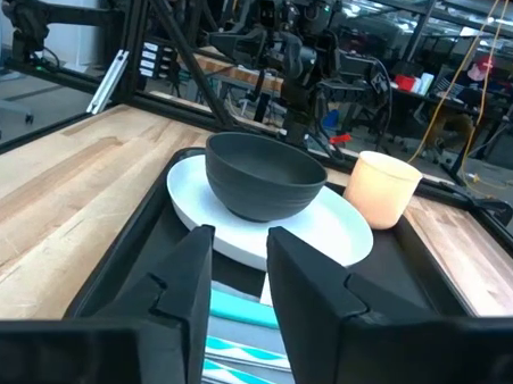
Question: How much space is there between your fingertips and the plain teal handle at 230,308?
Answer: roughly 0.216 meters

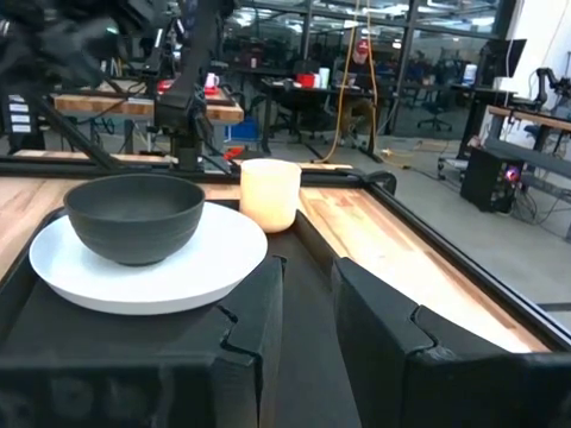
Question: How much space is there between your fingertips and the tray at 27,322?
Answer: roughly 0.333 meters

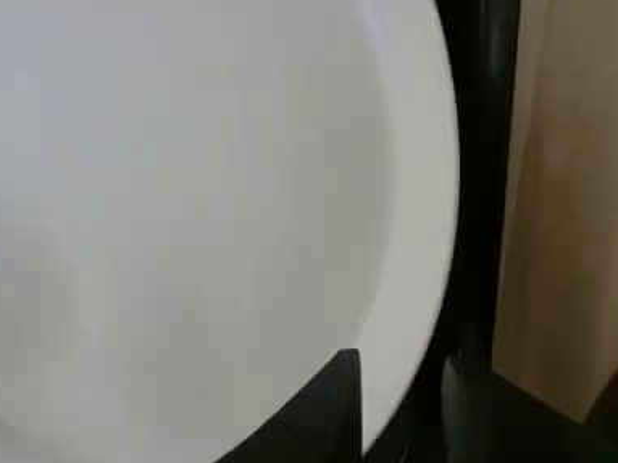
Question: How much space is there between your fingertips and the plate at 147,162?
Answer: roughly 0.135 meters

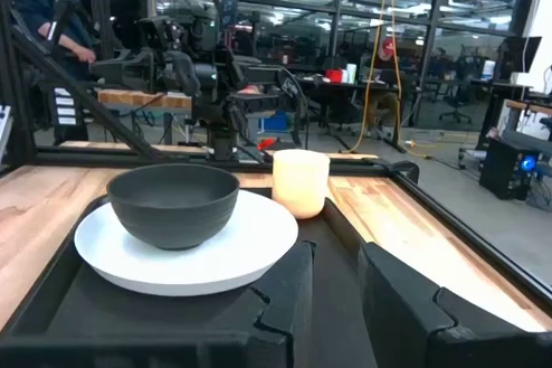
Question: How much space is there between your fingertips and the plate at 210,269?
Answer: roughly 0.315 meters

